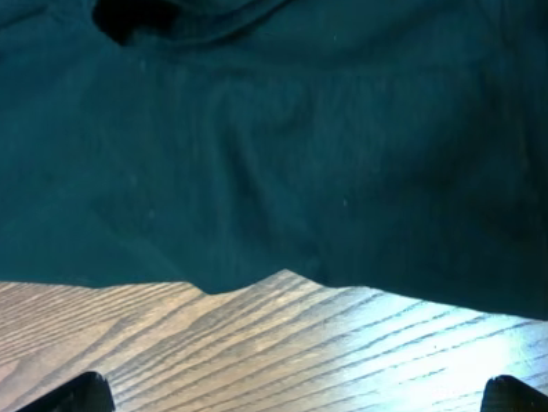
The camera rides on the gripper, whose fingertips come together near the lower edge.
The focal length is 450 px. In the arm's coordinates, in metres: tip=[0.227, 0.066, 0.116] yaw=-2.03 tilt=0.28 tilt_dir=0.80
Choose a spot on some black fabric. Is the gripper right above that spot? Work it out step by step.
Black fabric: pixel (211, 137)
Going straight down, the gripper lands at: (368, 223)
Offset right in the image ≈ -0.078 m
Offset up in the image ≈ 0.035 m
Image right, in the arm's axes = (cos(yaw), sin(yaw)) = (cos(-2.03), sin(-2.03)) = (-0.443, -0.896)
Image up, in the arm's axes = (-sin(yaw), cos(yaw)) = (0.896, -0.443)
Move = offset right × image right + offset up × image up = -0.078 × (-0.443, -0.896) + 0.035 × (0.896, -0.443) = (0.066, 0.054) m
Target = tip + move = (0.227, 0.066) + (0.066, 0.054) = (0.293, 0.120) m
Distance to move = √(0.066² + 0.054²) = 0.085 m
Lined up (within 0.02 m)? 0.085 ≥ 0.02, so no
